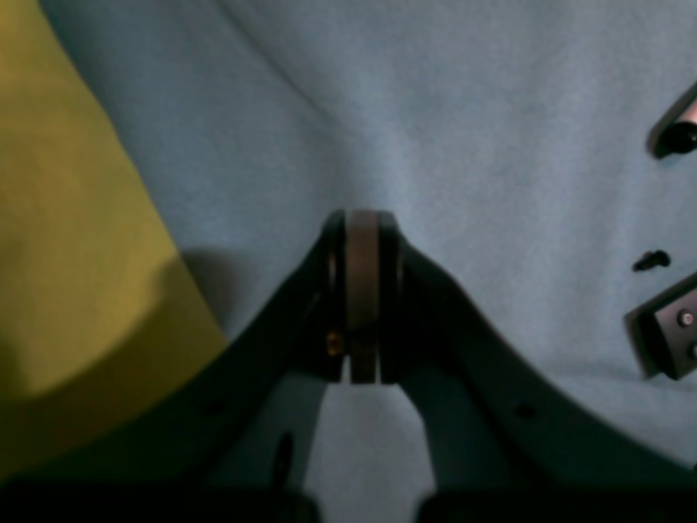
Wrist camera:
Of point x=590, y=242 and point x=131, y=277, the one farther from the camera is point x=590, y=242.
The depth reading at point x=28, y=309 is 131 mm.
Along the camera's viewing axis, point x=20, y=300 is 130 mm out.
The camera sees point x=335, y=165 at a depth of 155 mm.
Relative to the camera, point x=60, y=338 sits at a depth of 131 mm.
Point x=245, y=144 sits 146 mm from the camera.
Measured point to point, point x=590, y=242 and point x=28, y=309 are 227 mm apart.
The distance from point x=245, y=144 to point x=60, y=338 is 87 mm.
